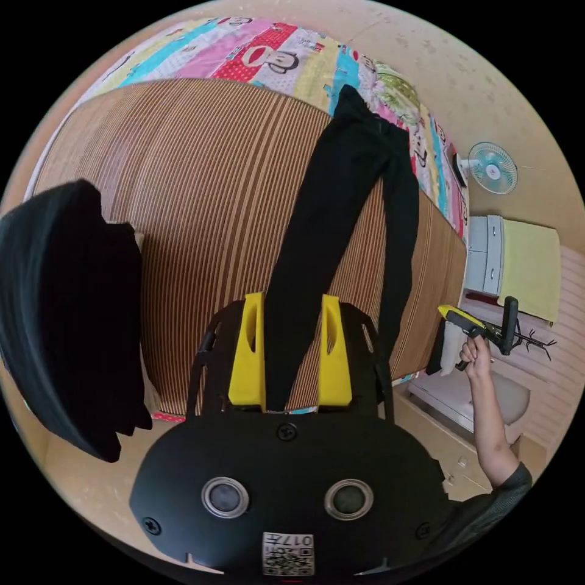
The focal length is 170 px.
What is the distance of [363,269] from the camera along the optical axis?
0.411 metres

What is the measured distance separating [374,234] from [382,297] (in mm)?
176

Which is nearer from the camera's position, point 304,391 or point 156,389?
point 156,389

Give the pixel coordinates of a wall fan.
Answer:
[493,167]

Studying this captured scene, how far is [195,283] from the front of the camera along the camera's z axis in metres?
0.276

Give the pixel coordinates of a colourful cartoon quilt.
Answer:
(262, 49)

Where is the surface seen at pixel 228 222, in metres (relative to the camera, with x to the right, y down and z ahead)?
(-0.122, -0.135, 0.275)

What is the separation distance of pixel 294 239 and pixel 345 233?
12.4 cm

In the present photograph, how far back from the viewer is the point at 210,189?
24.7 centimetres

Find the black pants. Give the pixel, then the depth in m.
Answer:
(341, 201), 0.343 m

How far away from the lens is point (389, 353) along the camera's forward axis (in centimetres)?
52.6

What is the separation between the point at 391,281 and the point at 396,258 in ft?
0.223

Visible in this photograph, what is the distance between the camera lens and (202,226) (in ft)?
0.850

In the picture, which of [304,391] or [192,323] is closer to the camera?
[192,323]

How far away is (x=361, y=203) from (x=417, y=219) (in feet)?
0.828

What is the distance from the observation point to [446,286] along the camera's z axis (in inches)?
25.45

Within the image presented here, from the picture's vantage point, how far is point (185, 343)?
0.289 m

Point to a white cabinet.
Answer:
(484, 253)

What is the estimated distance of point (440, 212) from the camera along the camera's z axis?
528mm

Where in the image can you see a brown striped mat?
(201, 183)

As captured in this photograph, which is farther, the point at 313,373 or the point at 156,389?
the point at 313,373

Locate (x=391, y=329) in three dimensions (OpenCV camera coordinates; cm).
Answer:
(30.9, 10.4, 50.2)
